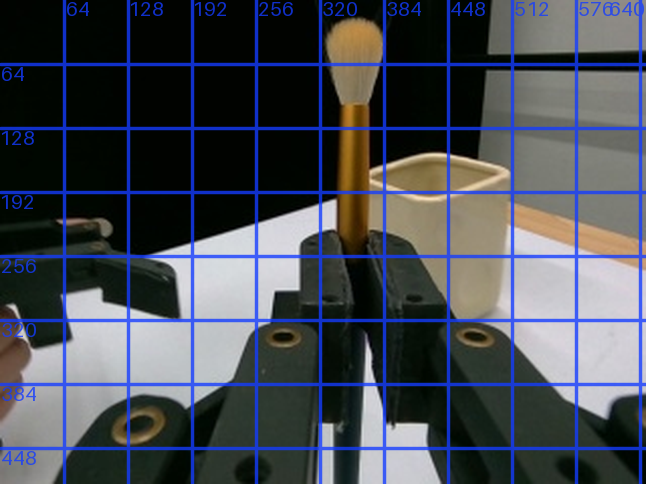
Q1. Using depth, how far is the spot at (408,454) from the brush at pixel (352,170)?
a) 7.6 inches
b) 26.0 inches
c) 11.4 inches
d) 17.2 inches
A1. a) 7.6 inches

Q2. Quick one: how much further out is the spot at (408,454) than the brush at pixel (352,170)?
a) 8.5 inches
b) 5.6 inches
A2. b) 5.6 inches

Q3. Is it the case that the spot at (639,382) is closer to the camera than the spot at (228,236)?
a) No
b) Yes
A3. b) Yes

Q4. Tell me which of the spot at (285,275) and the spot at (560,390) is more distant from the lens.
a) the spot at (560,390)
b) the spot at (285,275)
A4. b) the spot at (285,275)

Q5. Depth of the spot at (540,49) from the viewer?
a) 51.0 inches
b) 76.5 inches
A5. a) 51.0 inches

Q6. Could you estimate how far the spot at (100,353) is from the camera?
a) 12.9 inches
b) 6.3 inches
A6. a) 12.9 inches

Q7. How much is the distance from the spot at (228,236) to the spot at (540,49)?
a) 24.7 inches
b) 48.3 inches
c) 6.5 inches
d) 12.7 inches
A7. b) 48.3 inches

